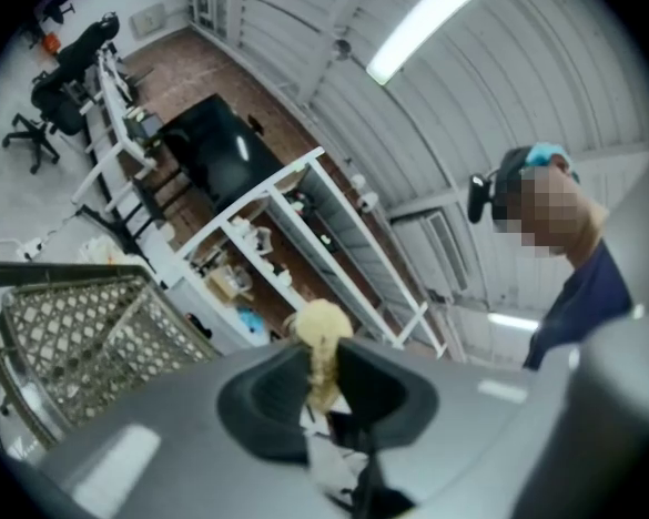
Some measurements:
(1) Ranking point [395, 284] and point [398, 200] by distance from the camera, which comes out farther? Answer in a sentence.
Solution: Of point [395, 284] and point [398, 200], the one farther from the camera is point [398, 200].
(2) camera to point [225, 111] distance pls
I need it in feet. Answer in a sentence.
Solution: The z-distance from the camera to point [225, 111] is 3.4 ft.
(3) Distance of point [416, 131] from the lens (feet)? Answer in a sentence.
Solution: The photo places point [416, 131] at a depth of 4.0 ft.
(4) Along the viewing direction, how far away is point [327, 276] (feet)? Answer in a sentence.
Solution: Looking through the camera, point [327, 276] is about 5.8 ft away.
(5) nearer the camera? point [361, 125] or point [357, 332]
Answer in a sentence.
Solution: Point [361, 125] and point [357, 332] differ in depth, and the closer of them is point [361, 125].
